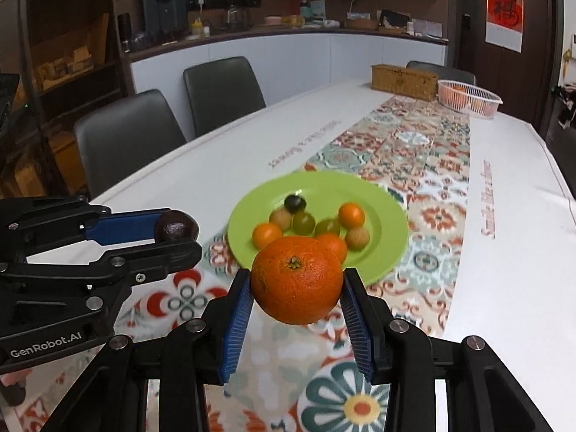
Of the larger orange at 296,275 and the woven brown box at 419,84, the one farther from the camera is the woven brown box.
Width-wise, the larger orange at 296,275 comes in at 37 millimeters.
